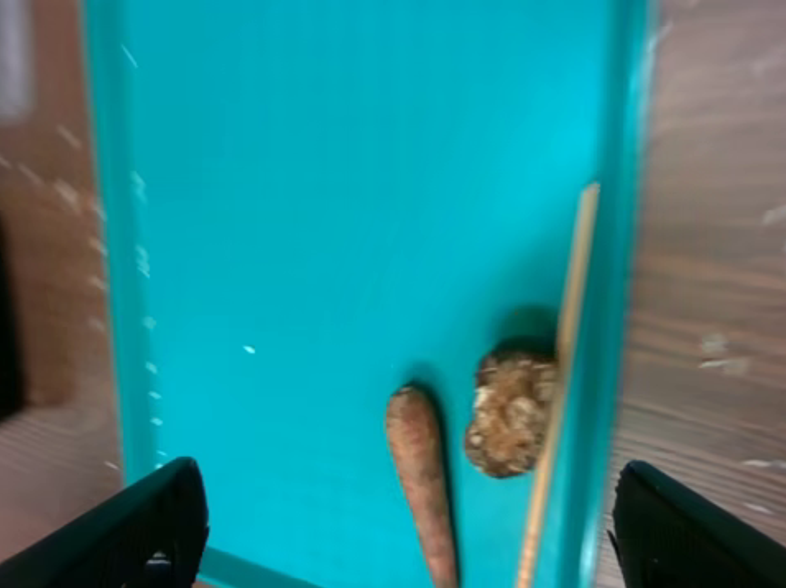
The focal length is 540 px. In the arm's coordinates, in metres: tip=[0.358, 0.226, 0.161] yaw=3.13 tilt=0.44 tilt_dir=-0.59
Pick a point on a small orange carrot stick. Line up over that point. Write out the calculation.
Small orange carrot stick: at (415, 441)
Going straight down, the gripper lands at: (543, 306)
Error right in the picture: about -0.053 m
Error up in the picture: about -0.067 m
Picture right, in the arm's axes = (cos(yaw), sin(yaw)) = (cos(3.13), sin(3.13)) = (-1.000, 0.012)
Picture up, in the arm's axes = (-sin(yaw), cos(yaw)) = (-0.012, -1.000)
Move = error right * picture right + error up * picture up = -0.053 * (-1.000, 0.012) + (-0.067) * (-0.012, -1.000) = (0.054, 0.066) m
Target = tip + move = (0.358, 0.226) + (0.054, 0.066) = (0.412, 0.292) m
Length of the move = sqrt(0.054^2 + 0.066^2) = 0.085 m
Lined up to begin with (within 0.02 m)? 0.085 >= 0.02, so no
